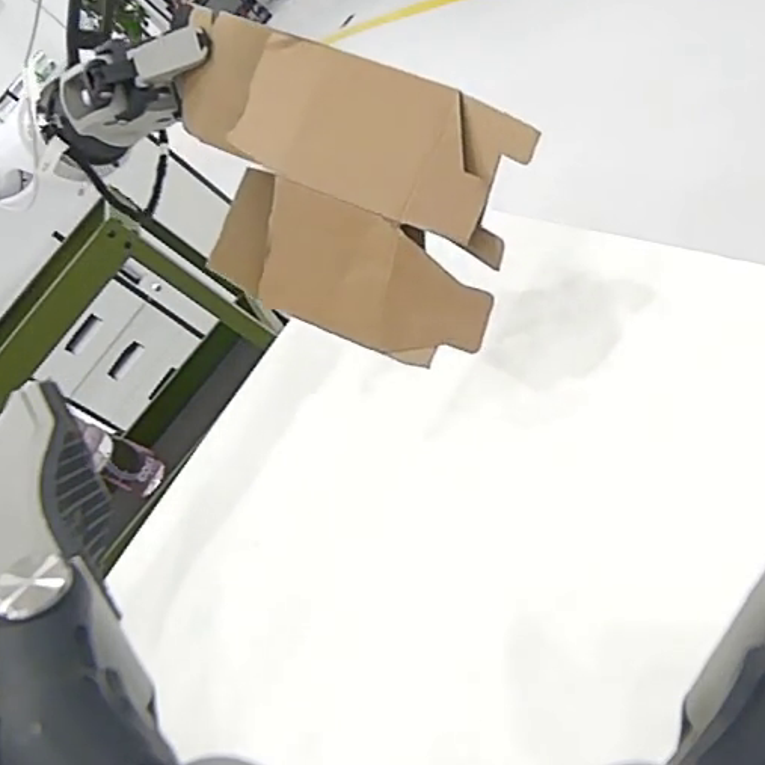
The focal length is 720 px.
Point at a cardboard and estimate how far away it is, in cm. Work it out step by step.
Location: (368, 156)
Edge pixels: (290, 316), (375, 64)
Apparent size = sqrt((375 - 290)^2 + (316 - 64)^2) = 266 px
Physical size ≈ 15.8 cm
Depth = focal length * physical size / apparent size = 720 * 15.8 / 266 = 42.8 cm
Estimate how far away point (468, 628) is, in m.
0.39
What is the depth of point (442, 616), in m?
0.41
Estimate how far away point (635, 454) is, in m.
0.38
